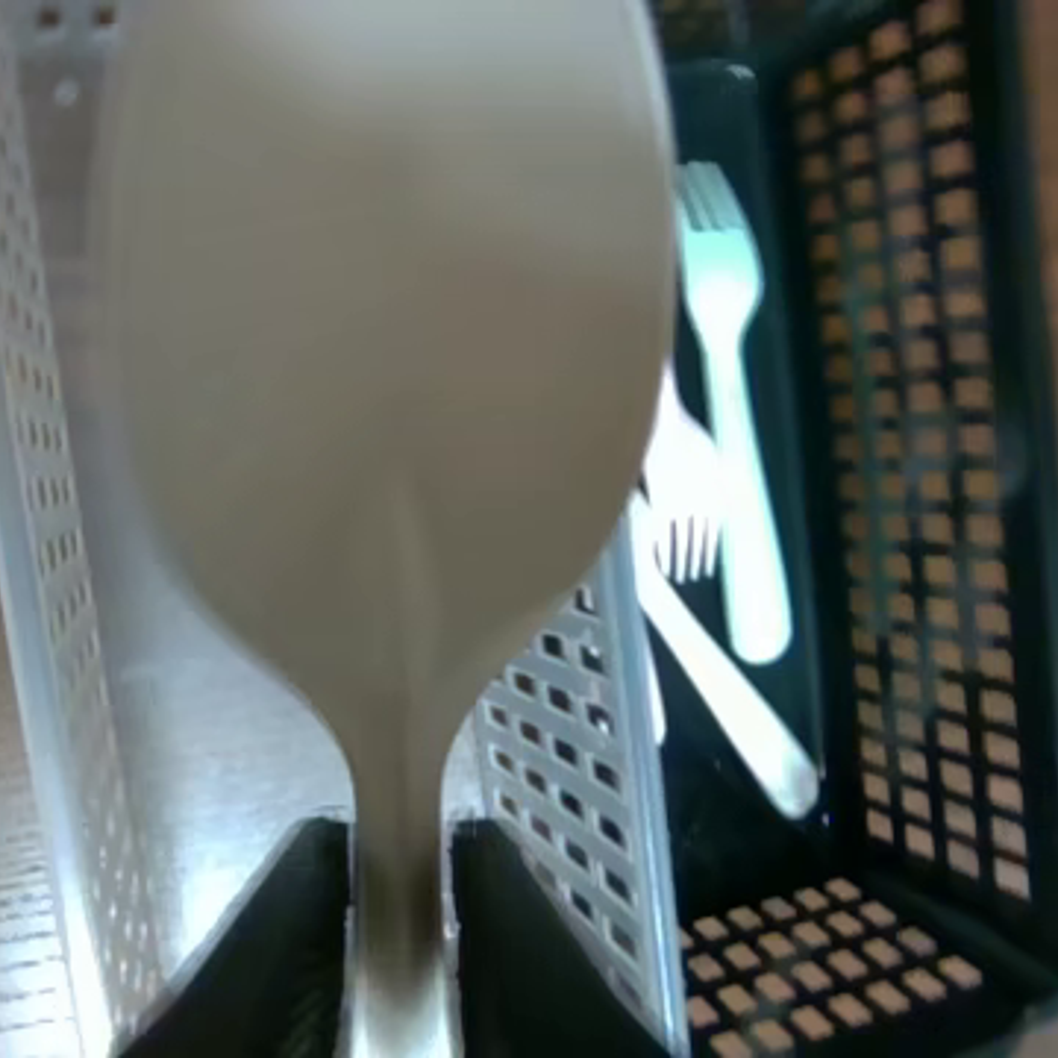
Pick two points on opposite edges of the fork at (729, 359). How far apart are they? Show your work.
Real size ~ 15.6 cm
Edges: (713, 166), (755, 661)
Size in the image = sqrt((755 - 713)**2 + (661 - 166)**2) = 497 px
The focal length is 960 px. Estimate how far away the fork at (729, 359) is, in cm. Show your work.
Distance = focal length * real size / size in the image = 960 * 15.6 / 497 = 30.1 cm
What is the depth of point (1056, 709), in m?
0.24
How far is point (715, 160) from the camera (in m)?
0.30
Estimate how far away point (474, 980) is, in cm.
6.5
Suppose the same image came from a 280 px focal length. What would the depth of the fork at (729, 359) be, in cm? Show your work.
Distance = focal length * real size / size in the image = 280 * 15.6 / 497 = 8.8 cm
